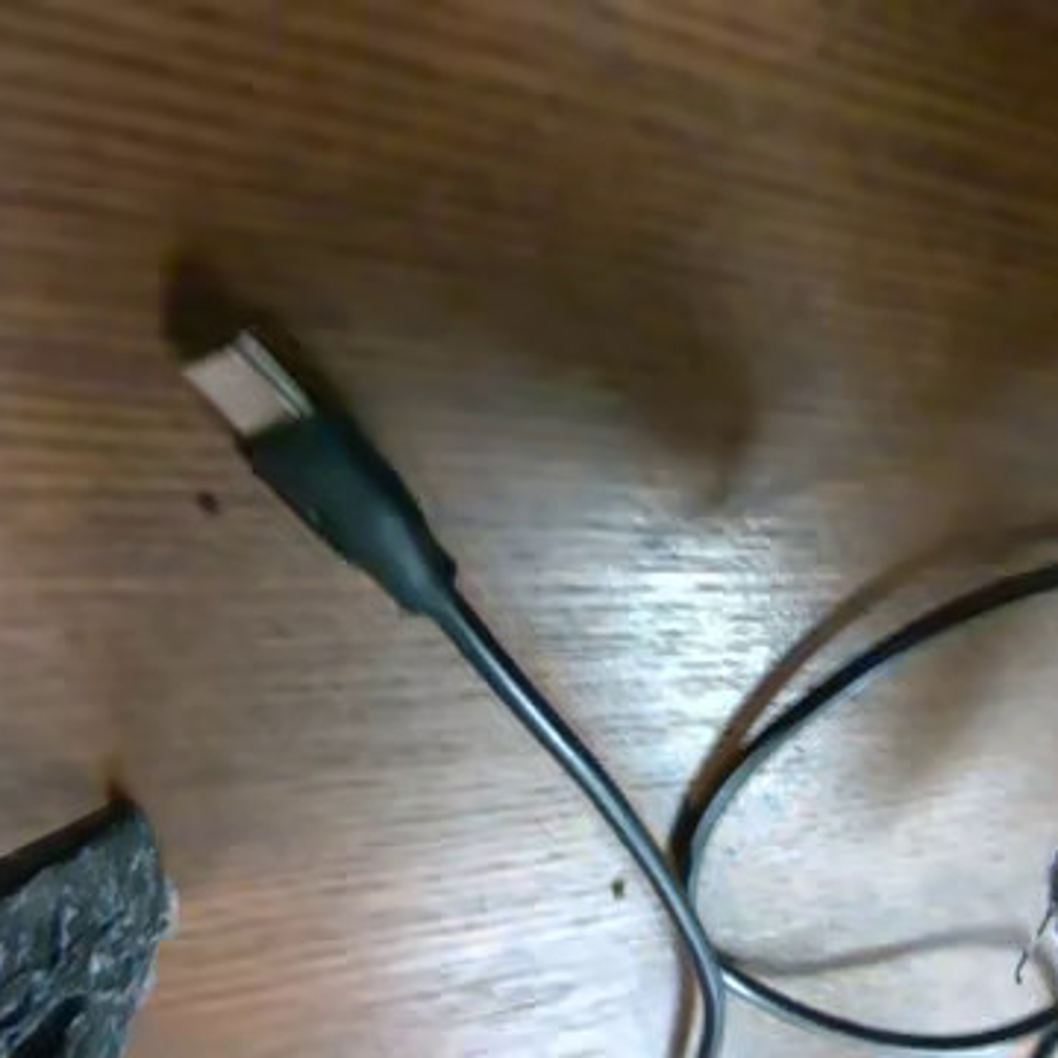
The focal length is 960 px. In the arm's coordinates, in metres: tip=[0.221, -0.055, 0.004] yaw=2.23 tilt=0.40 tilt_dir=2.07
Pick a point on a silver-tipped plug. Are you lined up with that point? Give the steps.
Silver-tipped plug: pixel (248, 383)
Going straight down, the gripper lands at: (559, 742)
Offset right in the picture: about -0.025 m
Offset up in the picture: about 0.047 m
Picture right, in the arm's axes = (cos(yaw), sin(yaw)) = (cos(2.23), sin(2.23)) = (-0.612, 0.790)
Picture up, in the arm's axes = (-sin(yaw), cos(yaw)) = (-0.790, -0.612)
Move = offset right * picture right + offset up * picture up = -0.025 * (-0.612, 0.790) + 0.047 * (-0.790, -0.612) = (-0.022, -0.049) m
Goal = tip + move = (0.221, -0.055) + (-0.022, -0.049) = (0.199, -0.104) m
Length of the move = sqrt((-0.022)^2 + (-0.049)^2) = 0.054 m
Lined up (within 0.02 m)? 0.054 >= 0.02, so no
